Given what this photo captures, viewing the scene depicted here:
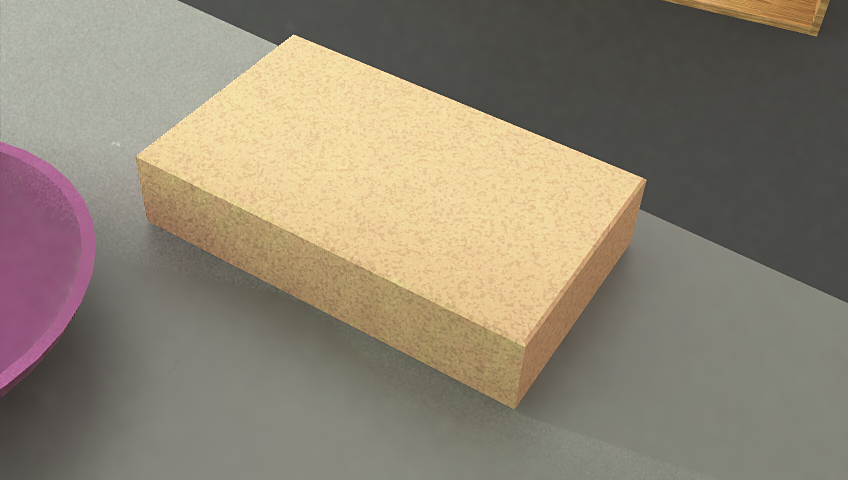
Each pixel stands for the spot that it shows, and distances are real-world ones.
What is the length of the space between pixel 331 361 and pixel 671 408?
0.076 meters

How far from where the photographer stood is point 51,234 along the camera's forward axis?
0.249 metres

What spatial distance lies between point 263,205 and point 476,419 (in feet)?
0.223

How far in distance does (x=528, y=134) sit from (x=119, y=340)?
4.32 inches

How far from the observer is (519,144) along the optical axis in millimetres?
266

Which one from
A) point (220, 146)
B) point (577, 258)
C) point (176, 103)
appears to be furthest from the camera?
point (176, 103)

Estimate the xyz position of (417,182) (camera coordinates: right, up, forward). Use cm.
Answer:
(-0.2, 1.4, 25.4)

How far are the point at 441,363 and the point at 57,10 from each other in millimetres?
183

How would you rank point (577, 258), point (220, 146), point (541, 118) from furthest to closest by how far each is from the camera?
point (541, 118)
point (220, 146)
point (577, 258)

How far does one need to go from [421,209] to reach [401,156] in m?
0.019

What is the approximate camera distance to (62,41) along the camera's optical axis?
0.326 meters

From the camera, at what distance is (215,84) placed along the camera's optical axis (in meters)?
0.315

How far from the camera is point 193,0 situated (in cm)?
203.7

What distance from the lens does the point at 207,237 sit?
0.857 feet

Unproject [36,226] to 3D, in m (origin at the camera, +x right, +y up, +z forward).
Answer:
(-0.090, 0.003, 0.252)

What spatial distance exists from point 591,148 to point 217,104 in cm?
154.9

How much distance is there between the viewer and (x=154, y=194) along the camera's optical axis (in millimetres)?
263

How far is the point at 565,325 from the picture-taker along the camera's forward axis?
0.809 ft

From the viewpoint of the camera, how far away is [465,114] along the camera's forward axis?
27.3 cm

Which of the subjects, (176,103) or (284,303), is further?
(176,103)

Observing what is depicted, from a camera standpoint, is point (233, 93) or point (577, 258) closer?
point (577, 258)

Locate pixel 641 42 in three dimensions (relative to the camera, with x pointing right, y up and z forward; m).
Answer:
(0.404, 0.367, 2.009)
